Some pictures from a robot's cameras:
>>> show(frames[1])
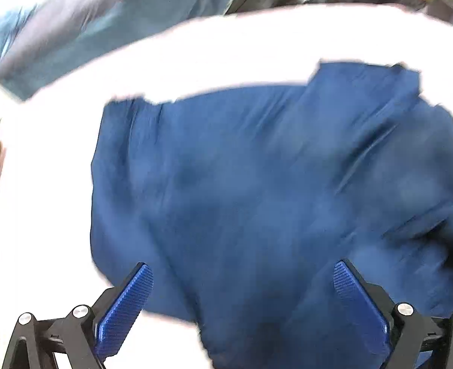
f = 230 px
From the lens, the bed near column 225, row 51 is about 369 mm away.
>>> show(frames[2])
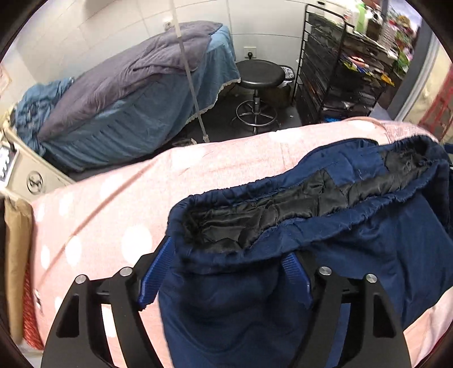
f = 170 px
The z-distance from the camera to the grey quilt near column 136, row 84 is 555 mm.
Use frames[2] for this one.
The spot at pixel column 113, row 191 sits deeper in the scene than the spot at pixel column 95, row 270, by 74 mm.
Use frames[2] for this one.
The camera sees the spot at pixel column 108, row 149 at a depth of 987 mm.
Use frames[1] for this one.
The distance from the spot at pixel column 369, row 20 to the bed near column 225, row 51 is 348 mm.
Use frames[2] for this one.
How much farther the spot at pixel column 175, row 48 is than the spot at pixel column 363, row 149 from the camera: 272 mm.
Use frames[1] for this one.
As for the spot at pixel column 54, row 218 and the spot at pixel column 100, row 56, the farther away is the spot at pixel column 100, row 56.
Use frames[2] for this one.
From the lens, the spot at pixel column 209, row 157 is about 333 mm away.
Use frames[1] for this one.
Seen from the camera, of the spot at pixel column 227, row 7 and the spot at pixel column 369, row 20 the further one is the spot at pixel column 227, row 7.
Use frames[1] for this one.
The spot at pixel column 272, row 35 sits 368 mm from the camera.
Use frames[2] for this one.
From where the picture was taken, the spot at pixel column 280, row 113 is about 1191 mm away.
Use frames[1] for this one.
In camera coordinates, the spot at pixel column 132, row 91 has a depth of 373 mm.
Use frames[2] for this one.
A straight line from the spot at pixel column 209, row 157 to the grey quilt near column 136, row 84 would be 551 mm long.
